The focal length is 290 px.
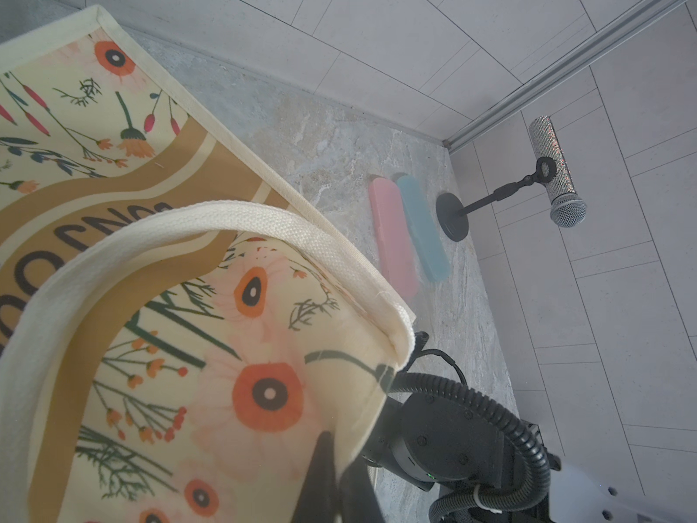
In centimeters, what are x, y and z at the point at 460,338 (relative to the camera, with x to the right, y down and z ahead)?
(23.6, 15.5, 62.2)

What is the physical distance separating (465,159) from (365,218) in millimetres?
456

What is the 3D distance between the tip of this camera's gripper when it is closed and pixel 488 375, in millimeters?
673

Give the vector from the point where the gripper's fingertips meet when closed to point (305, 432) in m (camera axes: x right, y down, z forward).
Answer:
(-0.014, 0.009, 0.020)

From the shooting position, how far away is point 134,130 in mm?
255

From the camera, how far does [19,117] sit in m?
0.22

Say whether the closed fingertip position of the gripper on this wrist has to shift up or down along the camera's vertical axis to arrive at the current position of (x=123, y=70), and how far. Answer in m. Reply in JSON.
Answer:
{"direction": "up", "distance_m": 0.217}

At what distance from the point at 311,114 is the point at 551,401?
800mm

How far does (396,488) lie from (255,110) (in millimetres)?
563

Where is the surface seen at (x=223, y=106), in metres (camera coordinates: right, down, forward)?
(-0.173, -0.199, 0.404)

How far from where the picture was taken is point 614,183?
2.036 ft

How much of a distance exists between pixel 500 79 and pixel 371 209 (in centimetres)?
40.9

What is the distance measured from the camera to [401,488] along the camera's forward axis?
1.396 ft

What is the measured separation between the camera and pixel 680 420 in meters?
0.55

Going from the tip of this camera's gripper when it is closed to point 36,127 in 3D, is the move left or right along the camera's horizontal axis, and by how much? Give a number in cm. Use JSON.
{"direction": "left", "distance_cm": 23.6}

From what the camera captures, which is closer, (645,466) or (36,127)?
(36,127)

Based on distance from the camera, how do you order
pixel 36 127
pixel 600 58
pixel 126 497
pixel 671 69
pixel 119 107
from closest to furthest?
pixel 126 497
pixel 36 127
pixel 119 107
pixel 671 69
pixel 600 58

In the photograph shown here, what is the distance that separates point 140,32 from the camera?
0.36 meters

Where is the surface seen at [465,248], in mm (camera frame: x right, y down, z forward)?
(289, -28, 737)

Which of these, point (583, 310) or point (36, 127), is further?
point (583, 310)

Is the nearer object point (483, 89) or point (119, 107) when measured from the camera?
point (119, 107)

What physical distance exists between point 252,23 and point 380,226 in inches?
13.20

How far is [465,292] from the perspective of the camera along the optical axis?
0.68 metres

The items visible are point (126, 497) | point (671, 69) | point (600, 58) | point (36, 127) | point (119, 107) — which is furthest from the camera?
point (600, 58)

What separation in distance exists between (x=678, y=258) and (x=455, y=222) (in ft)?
1.29

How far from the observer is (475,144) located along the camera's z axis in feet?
2.64

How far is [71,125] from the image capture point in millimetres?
232
